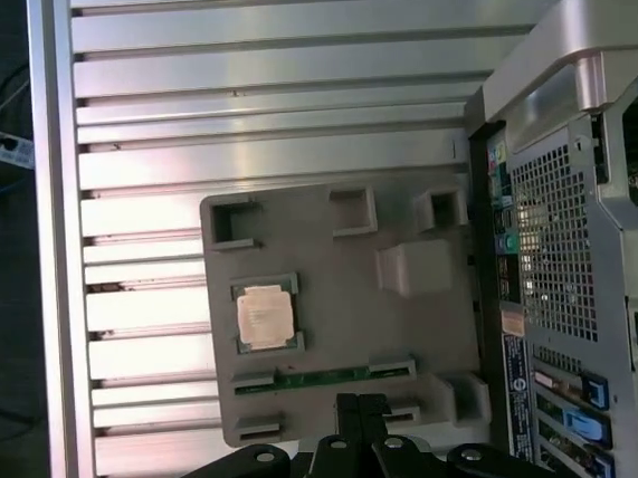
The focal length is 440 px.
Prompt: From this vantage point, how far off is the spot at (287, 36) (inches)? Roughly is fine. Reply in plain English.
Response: The spot at (287, 36) sits 15 in from the camera.

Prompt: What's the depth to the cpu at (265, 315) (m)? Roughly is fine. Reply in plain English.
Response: From the lens, the cpu at (265, 315) is about 0.35 m away.

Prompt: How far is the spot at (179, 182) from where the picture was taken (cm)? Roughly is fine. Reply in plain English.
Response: Seen from the camera, the spot at (179, 182) lies at a depth of 37 cm.

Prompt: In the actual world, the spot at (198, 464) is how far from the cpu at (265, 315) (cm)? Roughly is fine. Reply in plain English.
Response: The spot at (198, 464) and the cpu at (265, 315) sit about 14 cm from each other.

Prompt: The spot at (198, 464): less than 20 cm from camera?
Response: No.

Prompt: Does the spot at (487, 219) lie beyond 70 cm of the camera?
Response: No.

